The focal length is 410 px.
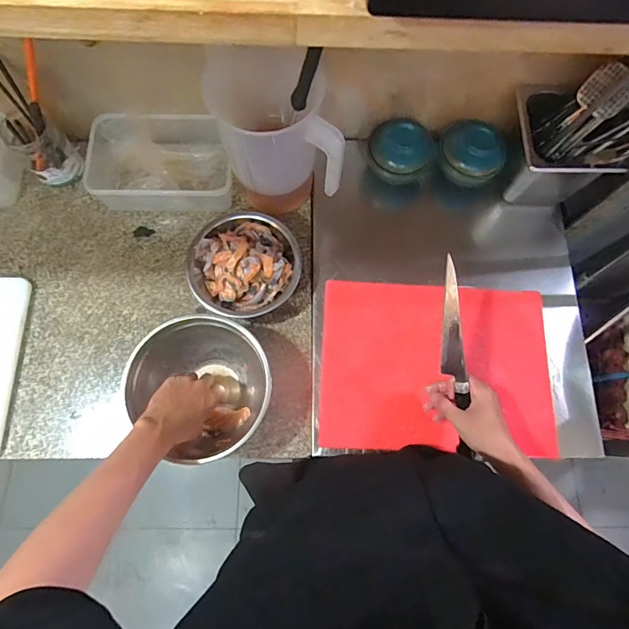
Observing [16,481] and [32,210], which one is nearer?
[32,210]

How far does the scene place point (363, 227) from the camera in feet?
3.006

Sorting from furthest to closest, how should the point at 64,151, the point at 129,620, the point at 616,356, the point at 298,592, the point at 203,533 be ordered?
the point at 203,533, the point at 129,620, the point at 616,356, the point at 64,151, the point at 298,592

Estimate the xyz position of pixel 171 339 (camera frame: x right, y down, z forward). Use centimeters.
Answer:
(-24.3, 4.2, 70.3)

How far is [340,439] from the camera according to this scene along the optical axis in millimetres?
674

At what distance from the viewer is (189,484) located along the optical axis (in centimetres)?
158.2

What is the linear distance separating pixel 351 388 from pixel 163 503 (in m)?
1.208

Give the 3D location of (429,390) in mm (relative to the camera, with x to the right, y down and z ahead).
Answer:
(175, 115, 629)

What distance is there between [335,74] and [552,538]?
688mm

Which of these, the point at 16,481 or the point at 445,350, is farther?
the point at 16,481

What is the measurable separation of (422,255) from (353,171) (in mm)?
242

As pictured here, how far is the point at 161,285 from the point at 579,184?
0.781 meters

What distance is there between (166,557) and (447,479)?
4.597 feet

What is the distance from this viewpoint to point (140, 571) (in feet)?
4.631

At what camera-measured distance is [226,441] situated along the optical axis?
64.4 cm

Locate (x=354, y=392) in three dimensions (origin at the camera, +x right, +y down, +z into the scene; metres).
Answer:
(0.067, 0.129, 0.689)

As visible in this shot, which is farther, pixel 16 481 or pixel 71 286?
pixel 16 481

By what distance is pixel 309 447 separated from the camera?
0.677 m

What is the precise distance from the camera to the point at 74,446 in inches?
26.66

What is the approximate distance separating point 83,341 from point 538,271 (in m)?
0.867

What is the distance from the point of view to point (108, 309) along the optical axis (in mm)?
740

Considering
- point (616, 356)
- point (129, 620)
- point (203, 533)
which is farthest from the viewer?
point (203, 533)

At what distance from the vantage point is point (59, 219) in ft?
2.597
